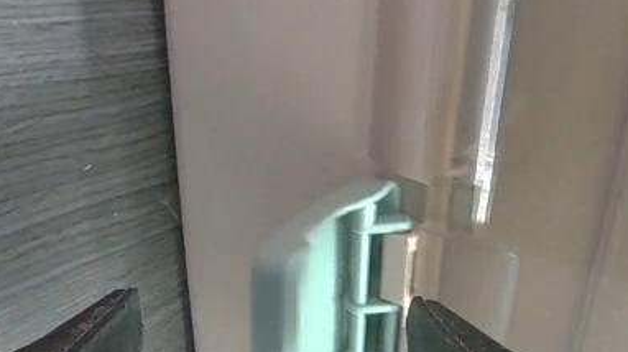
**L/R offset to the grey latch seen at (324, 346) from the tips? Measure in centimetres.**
Right 1.4cm

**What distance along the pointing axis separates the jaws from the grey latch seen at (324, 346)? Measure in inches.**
0.3in

